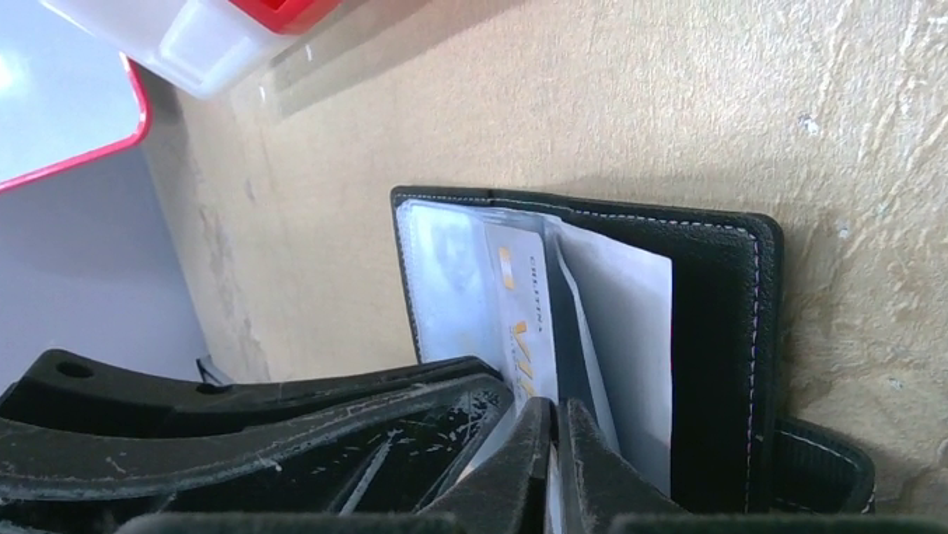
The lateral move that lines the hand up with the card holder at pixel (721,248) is 3.1 centimetres right.
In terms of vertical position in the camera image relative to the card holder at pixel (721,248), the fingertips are further down.
